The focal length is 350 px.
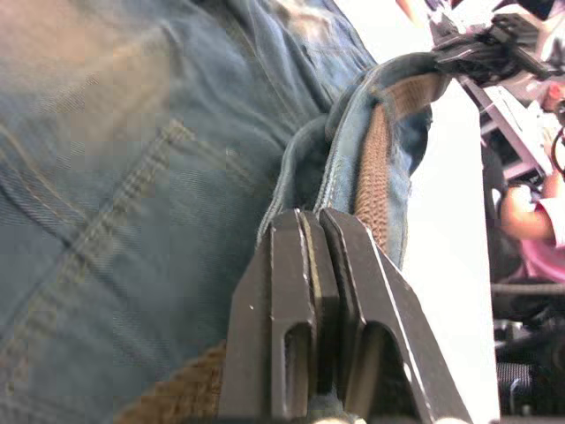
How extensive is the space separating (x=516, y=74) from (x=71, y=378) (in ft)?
1.336

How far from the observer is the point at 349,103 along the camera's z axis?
19.5 centimetres

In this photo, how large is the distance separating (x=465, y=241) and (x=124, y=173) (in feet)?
1.165

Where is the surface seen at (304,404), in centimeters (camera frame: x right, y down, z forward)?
(0.4, 3.4, 6.1)

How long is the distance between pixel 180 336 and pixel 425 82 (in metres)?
0.265

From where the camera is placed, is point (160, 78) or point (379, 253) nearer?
point (379, 253)

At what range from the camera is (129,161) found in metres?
0.170

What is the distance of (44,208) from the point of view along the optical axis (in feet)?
0.459

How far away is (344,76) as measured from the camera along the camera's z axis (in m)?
0.340

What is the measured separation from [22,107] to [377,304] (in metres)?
0.169

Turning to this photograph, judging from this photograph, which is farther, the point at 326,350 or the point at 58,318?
the point at 58,318

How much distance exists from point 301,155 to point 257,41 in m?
0.125

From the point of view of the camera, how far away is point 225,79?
231 millimetres

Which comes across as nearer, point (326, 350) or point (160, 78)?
point (326, 350)

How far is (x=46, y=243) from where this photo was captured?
13.5 centimetres

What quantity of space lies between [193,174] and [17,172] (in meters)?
0.077

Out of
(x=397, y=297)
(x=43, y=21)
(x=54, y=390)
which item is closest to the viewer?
(x=397, y=297)

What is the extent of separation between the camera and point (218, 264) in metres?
0.177

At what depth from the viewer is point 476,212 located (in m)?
0.434

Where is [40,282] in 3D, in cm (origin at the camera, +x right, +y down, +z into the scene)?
(-9.1, 2.7, 12.9)

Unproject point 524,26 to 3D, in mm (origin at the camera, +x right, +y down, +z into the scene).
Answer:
(220, -167, 311)

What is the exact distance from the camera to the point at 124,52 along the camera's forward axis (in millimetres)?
193

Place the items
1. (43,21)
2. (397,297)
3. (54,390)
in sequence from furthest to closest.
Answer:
(43,21), (54,390), (397,297)
